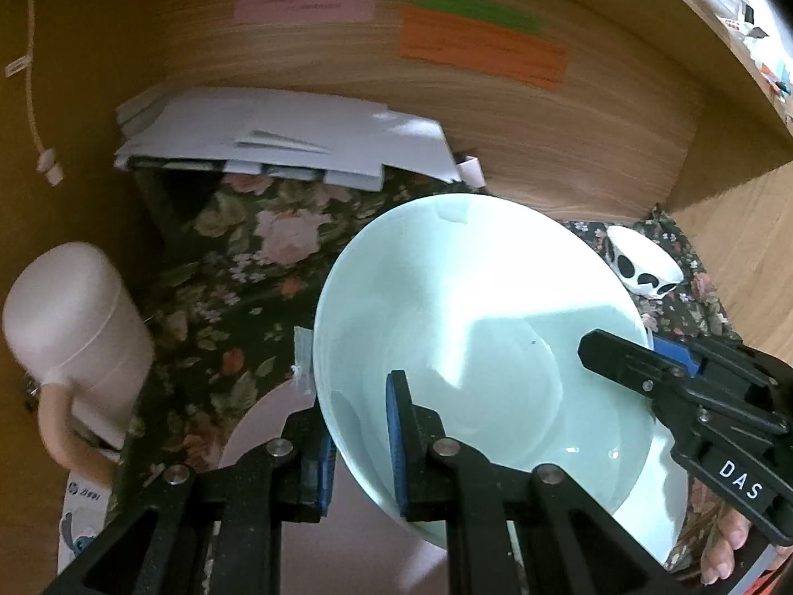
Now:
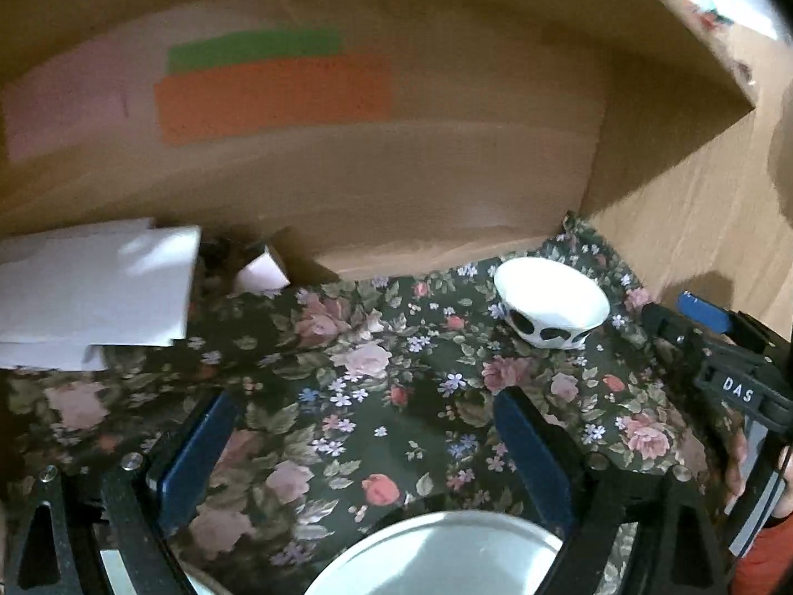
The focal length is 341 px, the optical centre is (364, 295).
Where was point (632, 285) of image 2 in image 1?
[698, 269]
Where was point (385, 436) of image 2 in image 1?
hidden
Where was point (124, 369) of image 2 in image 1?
[360, 208]
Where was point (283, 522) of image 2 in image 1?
hidden
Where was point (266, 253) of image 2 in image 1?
[473, 159]
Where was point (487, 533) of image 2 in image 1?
hidden
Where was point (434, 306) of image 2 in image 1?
hidden
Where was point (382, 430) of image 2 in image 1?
hidden
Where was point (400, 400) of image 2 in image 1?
hidden
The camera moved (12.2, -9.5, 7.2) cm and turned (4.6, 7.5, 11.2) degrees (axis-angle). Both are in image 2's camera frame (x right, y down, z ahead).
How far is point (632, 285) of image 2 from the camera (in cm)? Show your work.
Match in image 1: (698, 269)
Lens distortion: too large to triangulate
Depth ≈ 32.6 cm
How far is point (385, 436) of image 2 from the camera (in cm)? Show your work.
Match in image 1: hidden, so can't triangulate
Depth ≈ 25.6 cm
